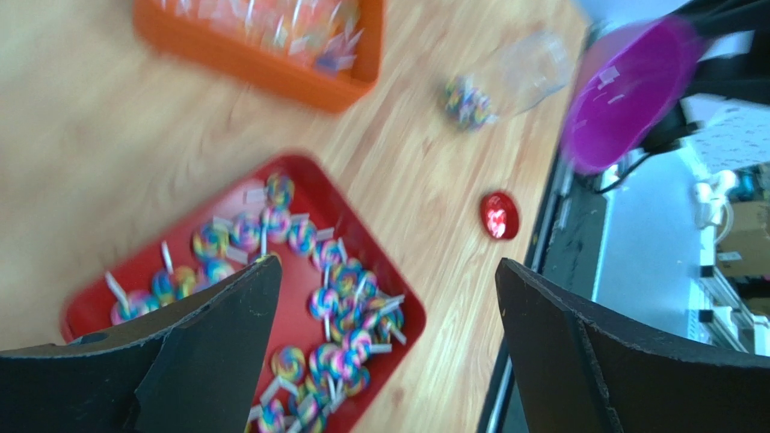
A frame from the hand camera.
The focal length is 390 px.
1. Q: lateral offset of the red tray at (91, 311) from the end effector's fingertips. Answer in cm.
left by 19.1 cm
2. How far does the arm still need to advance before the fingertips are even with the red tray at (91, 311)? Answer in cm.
3.0 cm
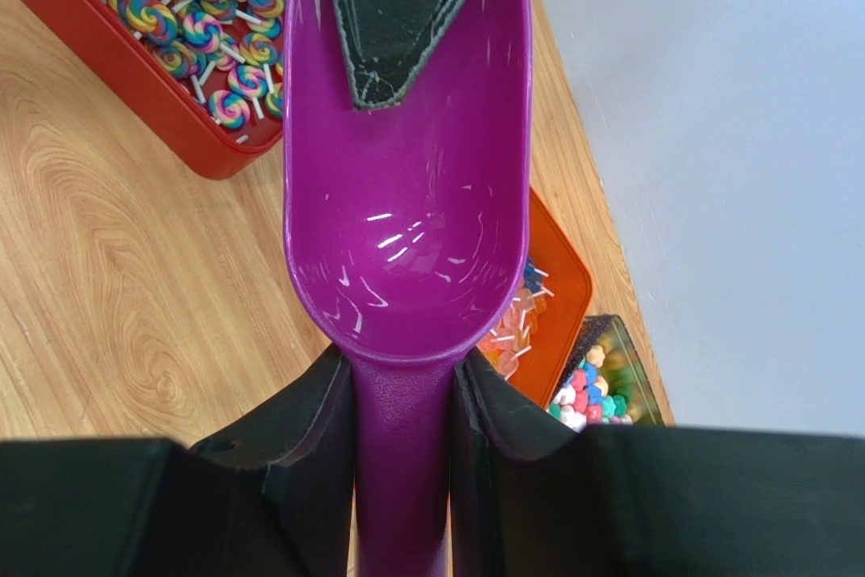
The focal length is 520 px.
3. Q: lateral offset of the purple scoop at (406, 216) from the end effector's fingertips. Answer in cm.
right by 0.2 cm
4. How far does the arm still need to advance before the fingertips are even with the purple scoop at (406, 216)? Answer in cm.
1.2 cm
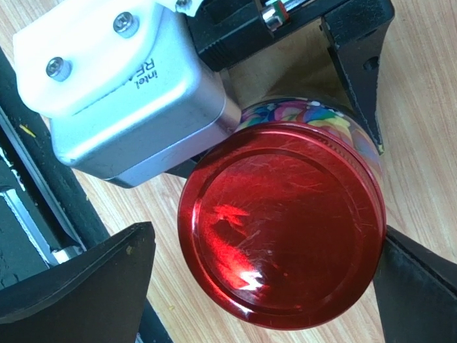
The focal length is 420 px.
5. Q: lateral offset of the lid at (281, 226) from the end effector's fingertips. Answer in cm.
right by 0.8 cm
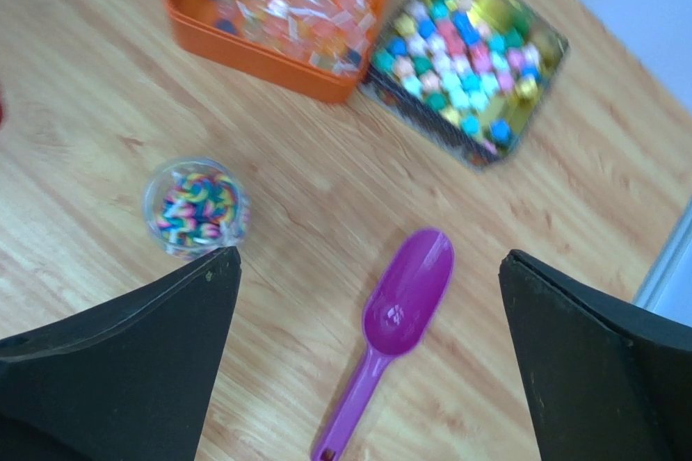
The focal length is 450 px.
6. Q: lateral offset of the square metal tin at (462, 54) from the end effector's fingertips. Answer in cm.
right by 10.3 cm
